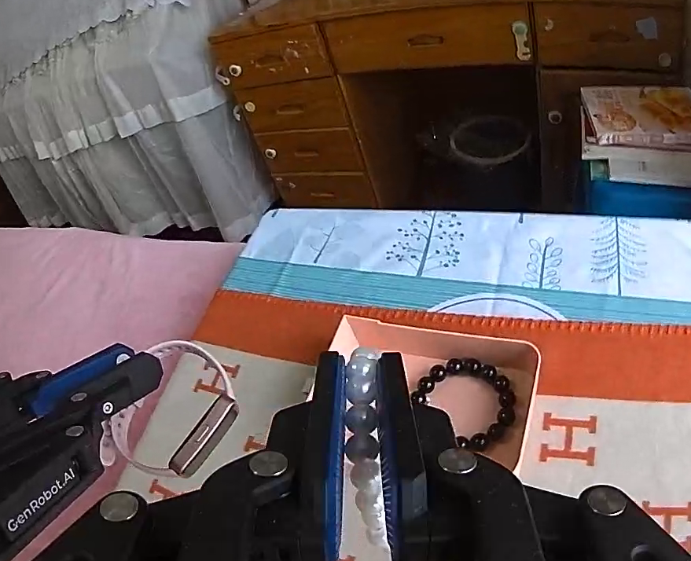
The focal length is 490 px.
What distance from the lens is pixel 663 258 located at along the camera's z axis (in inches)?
17.77

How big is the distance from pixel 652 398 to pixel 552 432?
4.03 inches

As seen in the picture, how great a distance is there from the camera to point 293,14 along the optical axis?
3.658 ft

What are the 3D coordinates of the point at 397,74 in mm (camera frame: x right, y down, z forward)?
(158, -632, 1380)

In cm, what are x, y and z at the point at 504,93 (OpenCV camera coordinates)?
(49.1, -57.3, 135.3)

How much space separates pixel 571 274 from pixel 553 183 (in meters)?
0.816

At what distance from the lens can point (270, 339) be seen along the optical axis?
1.840 ft

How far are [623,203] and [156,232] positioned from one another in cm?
163.5

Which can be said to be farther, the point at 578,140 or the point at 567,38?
the point at 578,140

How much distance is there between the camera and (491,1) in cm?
87.0

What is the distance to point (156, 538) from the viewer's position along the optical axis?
0.065 meters

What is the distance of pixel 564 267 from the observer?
1.619 feet

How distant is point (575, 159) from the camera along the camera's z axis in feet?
3.622

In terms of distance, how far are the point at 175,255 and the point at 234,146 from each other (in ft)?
2.216

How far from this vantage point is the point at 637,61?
839 mm

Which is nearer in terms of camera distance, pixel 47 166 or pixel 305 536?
pixel 305 536

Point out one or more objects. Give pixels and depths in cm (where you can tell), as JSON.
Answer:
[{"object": "pearl necklace", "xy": [364, 423]}, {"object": "orange H-patterned blanket", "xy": [689, 443], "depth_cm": 32.9}, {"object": "black bead bracelet", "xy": [464, 404]}, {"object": "watch", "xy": [201, 439]}, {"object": "tray", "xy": [529, 388], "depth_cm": 40.6}]

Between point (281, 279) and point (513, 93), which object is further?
point (513, 93)
